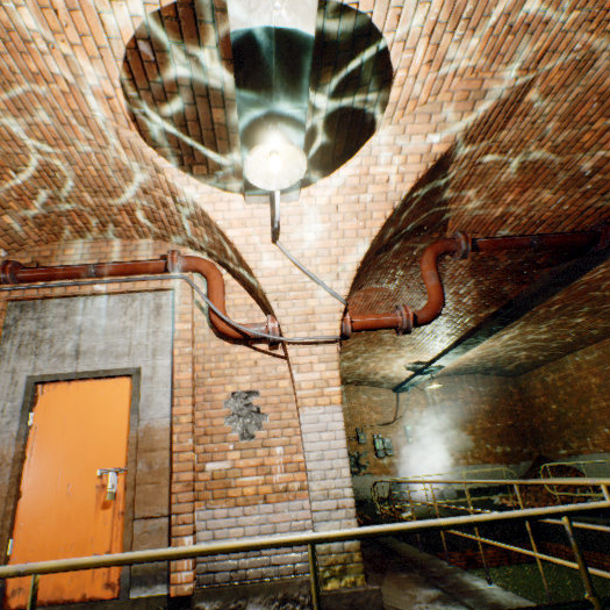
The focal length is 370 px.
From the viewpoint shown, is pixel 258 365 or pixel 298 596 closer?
pixel 298 596

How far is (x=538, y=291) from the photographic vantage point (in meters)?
7.06

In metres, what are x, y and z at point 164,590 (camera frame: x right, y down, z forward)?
(-1.31, 2.66, 3.20)

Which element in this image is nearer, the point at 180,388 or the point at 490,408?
the point at 180,388

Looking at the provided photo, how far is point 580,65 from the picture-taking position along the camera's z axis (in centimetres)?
369

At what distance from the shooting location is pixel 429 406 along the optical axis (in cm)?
1442

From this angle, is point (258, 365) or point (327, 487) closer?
point (327, 487)

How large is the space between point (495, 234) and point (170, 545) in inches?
234

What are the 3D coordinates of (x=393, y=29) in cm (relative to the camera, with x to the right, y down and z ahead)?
(64, -204, 296)

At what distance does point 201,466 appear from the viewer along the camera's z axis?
12.4 feet

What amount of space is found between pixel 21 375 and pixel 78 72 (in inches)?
124

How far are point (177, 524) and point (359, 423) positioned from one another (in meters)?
11.3

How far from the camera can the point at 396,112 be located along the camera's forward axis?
145 inches

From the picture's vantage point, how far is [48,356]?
4058mm

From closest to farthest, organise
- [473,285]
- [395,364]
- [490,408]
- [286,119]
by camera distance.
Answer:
[286,119], [473,285], [395,364], [490,408]

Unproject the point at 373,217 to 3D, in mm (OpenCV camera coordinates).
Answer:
(743, -947, 4249)

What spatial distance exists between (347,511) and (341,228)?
2.95 meters

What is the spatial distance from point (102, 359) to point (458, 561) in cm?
1116

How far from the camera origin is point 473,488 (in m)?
13.2

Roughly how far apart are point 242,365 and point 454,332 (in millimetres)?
6648

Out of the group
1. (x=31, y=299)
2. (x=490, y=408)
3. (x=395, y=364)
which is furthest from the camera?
(x=490, y=408)

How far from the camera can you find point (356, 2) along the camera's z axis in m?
2.69

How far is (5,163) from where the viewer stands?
12.0 feet
